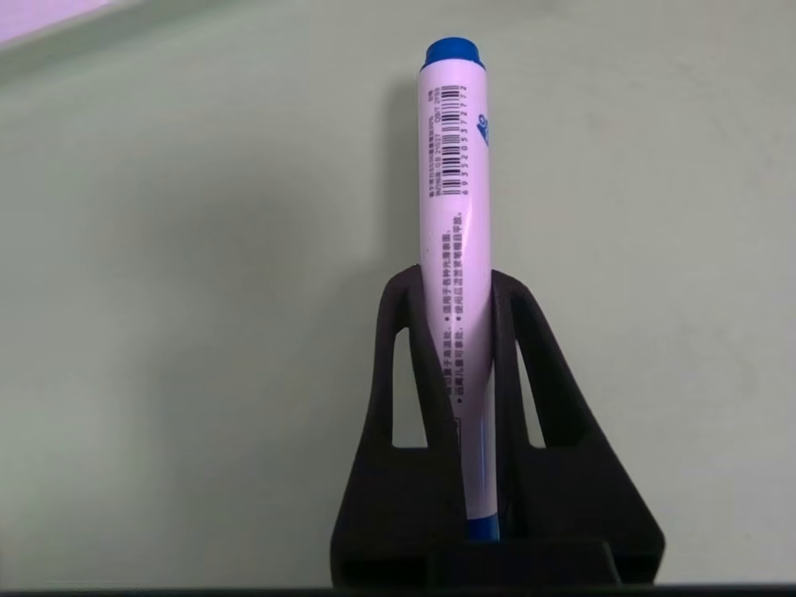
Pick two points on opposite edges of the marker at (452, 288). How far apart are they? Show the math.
True size ≈ 1.4 cm
Edges: (425, 289), (490, 288)
Size in pixels = √((490 − 425)² + (289 − 288)²) = 65 px
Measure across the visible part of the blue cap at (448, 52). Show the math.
True size ≈ 1.1 cm
Edges: (426, 52), (478, 52)
Size in pixels = 478 − 426 = 52 px
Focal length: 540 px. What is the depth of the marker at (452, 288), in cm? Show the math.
Depth = focal length × true size / size in pixels = 540 × 1.4 / 65 = 11.6 cm
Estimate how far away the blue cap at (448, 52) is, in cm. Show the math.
Depth = focal length × true size / size in pixels = 540 × 1.1 / 52 = 11.4 cm
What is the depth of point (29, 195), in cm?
17.0
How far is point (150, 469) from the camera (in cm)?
15.5
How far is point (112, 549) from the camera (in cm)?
15.2
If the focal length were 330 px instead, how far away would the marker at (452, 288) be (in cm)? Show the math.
Depth = focal length × true size / size in pixels = 330 × 1.4 / 65 = 7.1 cm
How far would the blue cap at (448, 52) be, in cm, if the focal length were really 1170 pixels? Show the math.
Depth = focal length × true size / size in pixels = 1170 × 1.1 / 52 = 24.8 cm
